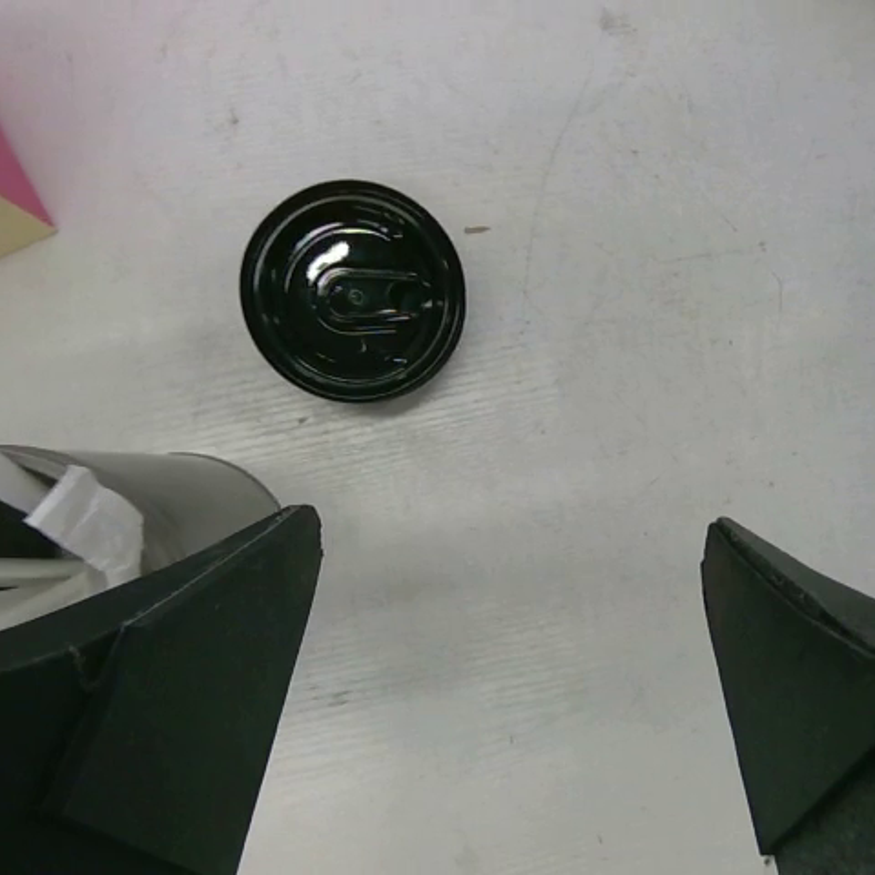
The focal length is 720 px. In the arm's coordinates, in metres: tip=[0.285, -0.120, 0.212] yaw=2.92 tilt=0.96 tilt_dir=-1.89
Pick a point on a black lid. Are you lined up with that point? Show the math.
Black lid: pixel (350, 274)
Where the gripper would land if it went straight down: (470, 510)
Gap right in the picture ≈ -0.053 m
Gap up in the picture ≈ 0.099 m
Picture right, in the arm's axes = (cos(yaw), sin(yaw)) = (cos(2.92), sin(2.92)) = (-0.976, 0.220)
Picture up, in the arm's axes = (-sin(yaw), cos(yaw)) = (-0.220, -0.976)
Move = gap right × picture right + gap up × picture up = -0.053 × (-0.976, 0.220) + 0.099 × (-0.220, -0.976) = (0.030, -0.108) m
New position = tip + move = (0.285, -0.120) + (0.030, -0.108) = (0.315, -0.228) m
Distance to move = √(0.030² + (-0.108)²) = 0.112 m
Lined up (within 0.02 m)? 0.112 ≥ 0.02, so no
